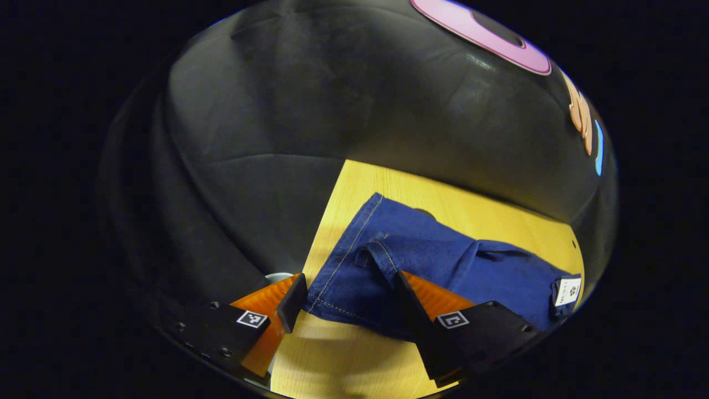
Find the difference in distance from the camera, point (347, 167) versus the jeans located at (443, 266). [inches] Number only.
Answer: 6.6
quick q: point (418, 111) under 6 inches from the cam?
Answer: no
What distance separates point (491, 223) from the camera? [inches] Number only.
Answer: 11.2
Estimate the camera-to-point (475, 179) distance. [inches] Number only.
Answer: 12.7
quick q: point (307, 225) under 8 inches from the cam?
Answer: no
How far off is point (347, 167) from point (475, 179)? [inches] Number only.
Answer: 11.1
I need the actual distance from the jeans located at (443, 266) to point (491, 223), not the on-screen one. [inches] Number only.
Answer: 8.7
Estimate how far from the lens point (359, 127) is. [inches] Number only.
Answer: 11.1
